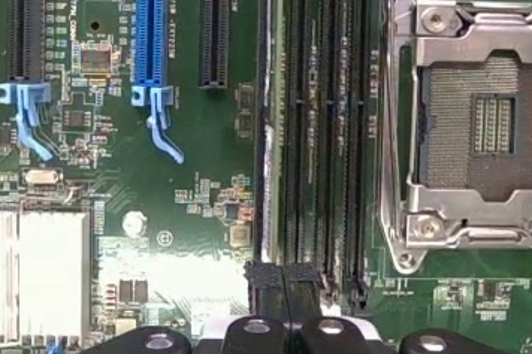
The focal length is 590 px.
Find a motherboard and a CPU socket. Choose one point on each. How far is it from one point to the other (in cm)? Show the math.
Motherboard: pixel (184, 9), depth ~ 19.7 cm
CPU socket: pixel (495, 156), depth ~ 20.1 cm
Offset in the image plane ~ 11.7 cm
Depth offset = 20.1 - 19.7 = 0.4 cm
Straight-line distance = sqrt(offset in the image plane**2 + depth offset**2) = sqrt(11.7**2 + 0.4**2) = 11.7 cm
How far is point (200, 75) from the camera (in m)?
0.195
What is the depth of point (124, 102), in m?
0.197
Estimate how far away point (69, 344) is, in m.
0.197
